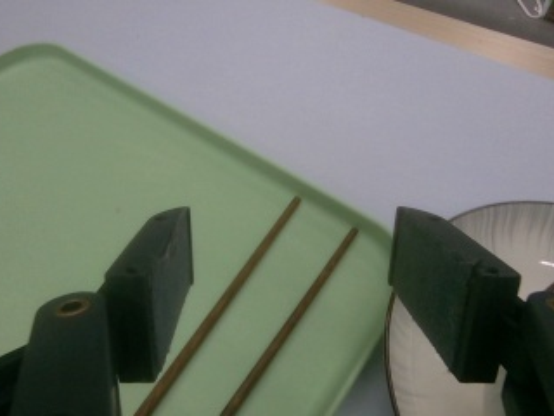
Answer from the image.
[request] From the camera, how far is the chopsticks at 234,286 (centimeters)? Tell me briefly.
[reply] Depth: 19.8 centimetres.
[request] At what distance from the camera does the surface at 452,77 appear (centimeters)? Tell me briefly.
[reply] 31.5 centimetres.
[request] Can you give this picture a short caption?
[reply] Chopsticks on a green tray next to a bowl, seen between a robot's gripper fingers.
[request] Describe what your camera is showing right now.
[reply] My dark gripper fingers are above a green tray holding brown chopsticks, with a pale, dark-rimmed bowl beside it on a light-coloured table.
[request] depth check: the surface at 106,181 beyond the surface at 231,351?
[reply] Yep.
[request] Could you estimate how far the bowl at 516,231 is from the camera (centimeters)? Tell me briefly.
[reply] Roughly 20.0 centimetres.
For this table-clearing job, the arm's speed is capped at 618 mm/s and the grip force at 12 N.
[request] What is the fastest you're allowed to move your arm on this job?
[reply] My arm speed is capped at 618 mm/s.
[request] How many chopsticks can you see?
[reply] I can see two chopsticks.
